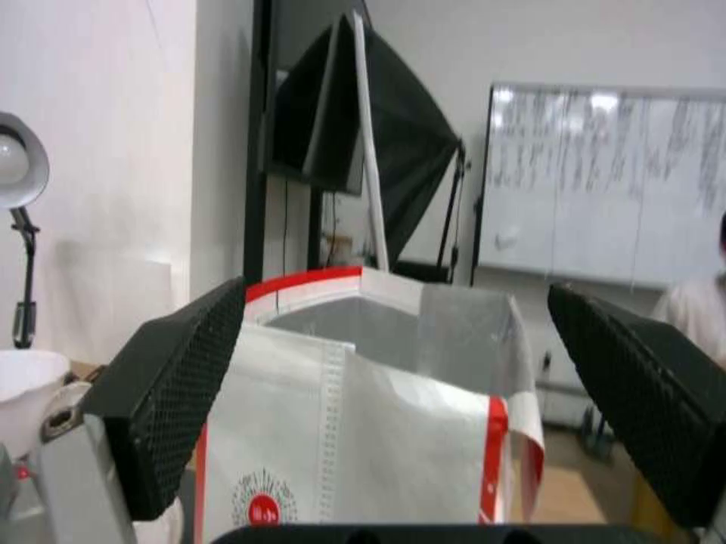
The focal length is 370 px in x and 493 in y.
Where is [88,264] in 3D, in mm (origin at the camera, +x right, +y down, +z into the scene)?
(-650, -19, 853)

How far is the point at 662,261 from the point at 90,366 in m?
2.81

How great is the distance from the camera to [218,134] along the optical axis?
88.5cm

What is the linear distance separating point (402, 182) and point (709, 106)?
6.791ft

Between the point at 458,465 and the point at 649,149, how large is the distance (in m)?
2.63

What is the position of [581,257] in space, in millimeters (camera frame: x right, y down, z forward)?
(1348, -84, 2274)

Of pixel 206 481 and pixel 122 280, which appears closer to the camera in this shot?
pixel 206 481

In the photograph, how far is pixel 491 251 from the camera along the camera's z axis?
236.1 centimetres

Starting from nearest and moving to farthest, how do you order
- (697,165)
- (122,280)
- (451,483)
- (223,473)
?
1. (451,483)
2. (223,473)
3. (122,280)
4. (697,165)

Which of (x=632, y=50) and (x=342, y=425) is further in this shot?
(x=632, y=50)

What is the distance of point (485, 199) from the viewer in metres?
2.33

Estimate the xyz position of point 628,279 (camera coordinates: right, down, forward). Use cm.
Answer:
(161.9, 1.8, 224.6)

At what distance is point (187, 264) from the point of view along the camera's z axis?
816 mm

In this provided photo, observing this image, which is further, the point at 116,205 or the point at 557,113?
the point at 557,113

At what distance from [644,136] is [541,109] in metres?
0.59

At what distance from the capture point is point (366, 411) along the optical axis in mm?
201

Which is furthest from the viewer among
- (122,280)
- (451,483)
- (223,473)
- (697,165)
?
(697,165)

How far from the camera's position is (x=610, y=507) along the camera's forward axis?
1.97m

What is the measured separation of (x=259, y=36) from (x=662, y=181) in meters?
2.39

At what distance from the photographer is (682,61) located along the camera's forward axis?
2219mm

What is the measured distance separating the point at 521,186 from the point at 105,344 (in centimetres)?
220.0

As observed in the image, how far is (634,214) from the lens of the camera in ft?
7.21

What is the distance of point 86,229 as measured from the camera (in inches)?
33.31
